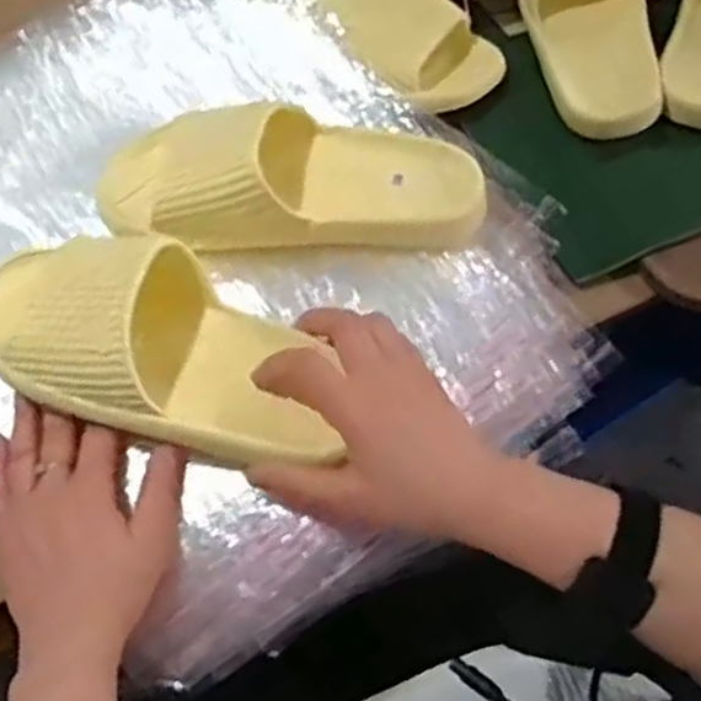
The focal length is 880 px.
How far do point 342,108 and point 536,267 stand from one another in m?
0.187

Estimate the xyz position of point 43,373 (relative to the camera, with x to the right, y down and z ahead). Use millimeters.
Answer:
(-176, 13, 500)

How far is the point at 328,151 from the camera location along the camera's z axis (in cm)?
60.8

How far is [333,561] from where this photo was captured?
0.509 meters

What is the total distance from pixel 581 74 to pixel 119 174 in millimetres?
372

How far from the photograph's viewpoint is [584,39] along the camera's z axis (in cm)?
71.5

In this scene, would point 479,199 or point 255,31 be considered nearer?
point 479,199

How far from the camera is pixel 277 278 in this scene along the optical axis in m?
0.569

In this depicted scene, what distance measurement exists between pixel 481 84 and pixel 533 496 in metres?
0.368

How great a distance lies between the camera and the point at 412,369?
0.500 m

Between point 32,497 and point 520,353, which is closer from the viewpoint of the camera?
point 32,497

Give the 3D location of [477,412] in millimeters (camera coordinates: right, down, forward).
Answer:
(78, 38, 546)

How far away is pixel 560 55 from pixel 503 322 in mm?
271

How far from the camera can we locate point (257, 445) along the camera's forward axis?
0.488 metres

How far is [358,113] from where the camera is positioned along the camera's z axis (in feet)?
2.142

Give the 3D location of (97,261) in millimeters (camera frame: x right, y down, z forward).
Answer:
(-149, -53, 513)

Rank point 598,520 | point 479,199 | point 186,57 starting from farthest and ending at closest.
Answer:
point 186,57 > point 479,199 > point 598,520

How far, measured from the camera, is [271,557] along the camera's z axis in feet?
1.641

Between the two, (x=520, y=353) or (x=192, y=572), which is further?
(x=520, y=353)

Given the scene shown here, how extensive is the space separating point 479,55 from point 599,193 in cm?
14.9

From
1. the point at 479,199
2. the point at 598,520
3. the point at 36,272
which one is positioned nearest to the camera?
the point at 598,520

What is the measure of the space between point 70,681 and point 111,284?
0.692 ft

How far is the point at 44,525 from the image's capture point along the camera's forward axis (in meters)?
0.480
